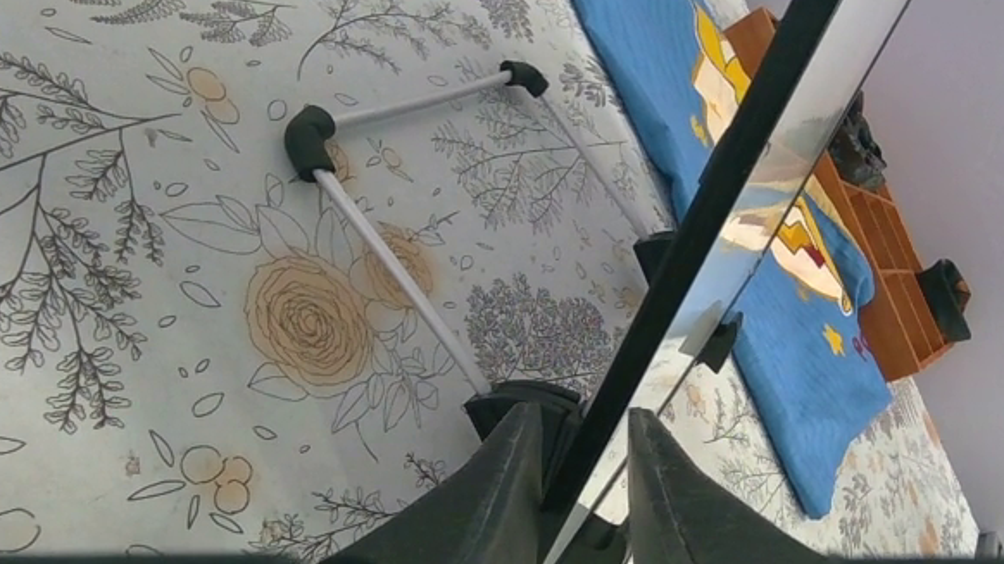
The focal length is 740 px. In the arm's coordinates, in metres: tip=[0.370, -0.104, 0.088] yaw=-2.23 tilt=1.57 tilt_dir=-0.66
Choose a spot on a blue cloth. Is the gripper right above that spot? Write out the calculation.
Blue cloth: at (816, 383)
Where the gripper would land: (349, 529)
Error right in the image ≈ 0.299 m
Error up in the image ≈ 0.202 m
Image right, in the arm's axes = (cos(yaw), sin(yaw)) = (cos(-2.23), sin(-2.23)) = (-0.612, -0.790)
Image up, in the arm's axes = (-sin(yaw), cos(yaw)) = (0.790, -0.612)
Move = error right × image right + error up × image up = 0.299 × (-0.612, -0.790) + 0.202 × (0.790, -0.612) = (-0.023, -0.360) m
New position = tip + move = (0.370, -0.104) + (-0.023, -0.360) = (0.347, -0.464) m
Length of the move = √((-0.023)² + (-0.360)²) = 0.361 m
Lined up (within 0.02 m)? 0.361 ≥ 0.02, so no
